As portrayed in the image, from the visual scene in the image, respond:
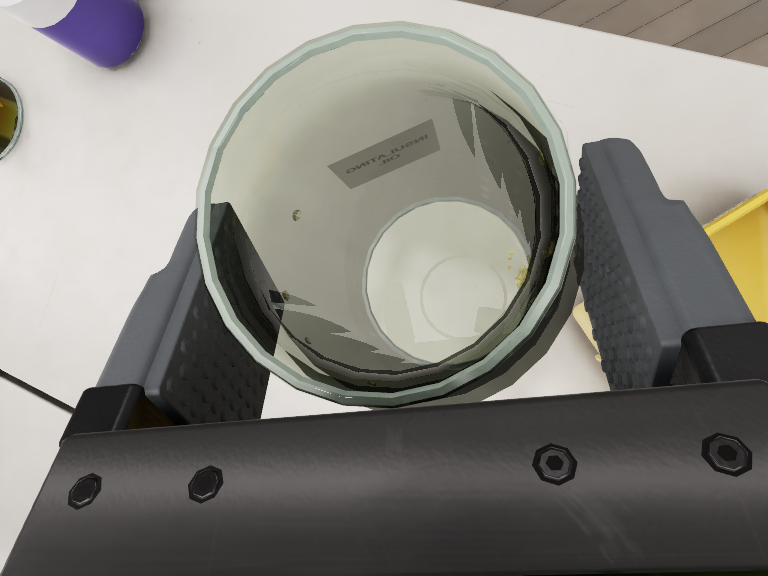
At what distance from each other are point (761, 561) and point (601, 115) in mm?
384

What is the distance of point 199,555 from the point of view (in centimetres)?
6.2

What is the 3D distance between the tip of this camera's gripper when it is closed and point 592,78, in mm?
324

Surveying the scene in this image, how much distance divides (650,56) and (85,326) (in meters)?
0.515

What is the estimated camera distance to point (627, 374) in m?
0.094

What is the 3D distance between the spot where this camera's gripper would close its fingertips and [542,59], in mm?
326

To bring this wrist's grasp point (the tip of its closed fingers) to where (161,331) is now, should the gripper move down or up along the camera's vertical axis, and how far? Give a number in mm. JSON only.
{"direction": "down", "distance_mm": 21}

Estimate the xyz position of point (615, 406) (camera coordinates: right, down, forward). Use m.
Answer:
(0.027, 0.014, 0.063)

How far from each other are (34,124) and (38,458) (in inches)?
12.49

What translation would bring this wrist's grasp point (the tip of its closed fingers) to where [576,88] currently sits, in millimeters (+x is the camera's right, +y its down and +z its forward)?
(134, -133, 256)

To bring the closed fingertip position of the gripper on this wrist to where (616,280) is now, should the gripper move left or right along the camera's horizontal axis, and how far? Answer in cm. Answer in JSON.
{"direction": "right", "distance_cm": 3.5}

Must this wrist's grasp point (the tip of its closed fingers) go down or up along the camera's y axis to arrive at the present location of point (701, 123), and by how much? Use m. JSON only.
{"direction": "up", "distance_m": 0.100}

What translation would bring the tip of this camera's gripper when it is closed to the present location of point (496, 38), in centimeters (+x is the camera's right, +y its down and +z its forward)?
(7.9, -17.7, 27.3)

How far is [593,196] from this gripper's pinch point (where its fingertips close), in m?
0.044

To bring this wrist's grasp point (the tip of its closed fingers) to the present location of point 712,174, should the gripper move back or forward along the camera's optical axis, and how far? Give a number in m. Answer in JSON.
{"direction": "forward", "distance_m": 0.231}

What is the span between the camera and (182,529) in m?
0.064

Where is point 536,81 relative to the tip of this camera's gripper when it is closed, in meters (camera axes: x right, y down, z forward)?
(0.107, -0.141, 0.264)

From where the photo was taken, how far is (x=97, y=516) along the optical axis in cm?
6.8

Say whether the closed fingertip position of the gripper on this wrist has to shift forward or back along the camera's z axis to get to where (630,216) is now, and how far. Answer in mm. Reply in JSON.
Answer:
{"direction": "back", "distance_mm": 38}

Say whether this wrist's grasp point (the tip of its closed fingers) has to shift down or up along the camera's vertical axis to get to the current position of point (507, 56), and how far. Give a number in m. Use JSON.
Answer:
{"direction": "up", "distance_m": 0.162}
